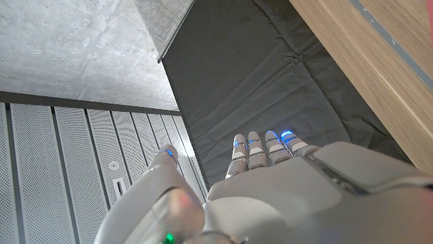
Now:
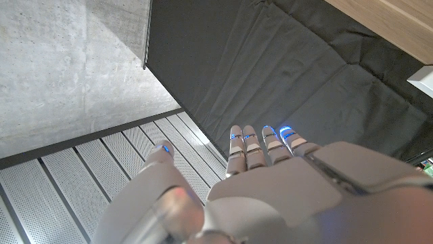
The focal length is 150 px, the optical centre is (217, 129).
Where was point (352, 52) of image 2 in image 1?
[361, 139]
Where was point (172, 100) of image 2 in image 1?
[173, 102]
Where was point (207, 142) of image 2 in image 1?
[192, 156]
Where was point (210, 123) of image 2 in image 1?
[203, 142]
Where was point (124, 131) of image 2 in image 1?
[112, 112]
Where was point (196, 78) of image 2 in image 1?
[206, 94]
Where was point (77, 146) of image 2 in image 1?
[56, 107]
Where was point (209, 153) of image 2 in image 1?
[189, 167]
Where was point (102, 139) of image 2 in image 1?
[86, 111]
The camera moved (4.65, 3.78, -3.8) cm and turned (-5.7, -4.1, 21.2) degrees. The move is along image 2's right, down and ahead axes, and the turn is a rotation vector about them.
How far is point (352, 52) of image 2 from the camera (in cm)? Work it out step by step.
In image 1: (361, 139)
Lens distortion: small, but non-square pixels can throw off triangulation
Depth by eye: about 53.7 cm
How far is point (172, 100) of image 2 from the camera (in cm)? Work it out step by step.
In image 1: (173, 102)
Lens distortion: small
Without the rotation = (173, 102) rotated by (5.7, 4.1, -21.2) degrees = (174, 103)
Parallax in y = 103 - 100 = 3 px, too small to triangulate
Depth by eye: about 210.4 cm
